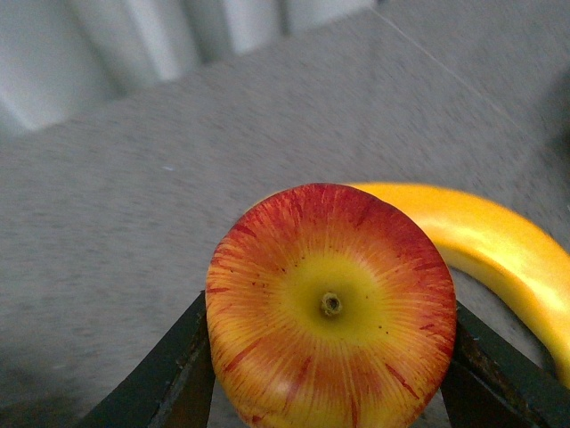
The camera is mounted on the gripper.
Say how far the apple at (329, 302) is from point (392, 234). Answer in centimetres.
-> 2.1 cm
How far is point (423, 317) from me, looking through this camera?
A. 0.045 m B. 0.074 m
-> B
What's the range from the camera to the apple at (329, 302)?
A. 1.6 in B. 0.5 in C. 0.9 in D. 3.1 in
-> D
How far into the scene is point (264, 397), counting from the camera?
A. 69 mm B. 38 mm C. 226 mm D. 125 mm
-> A
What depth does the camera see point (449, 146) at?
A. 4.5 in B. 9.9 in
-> B
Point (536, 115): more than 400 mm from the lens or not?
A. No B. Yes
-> A
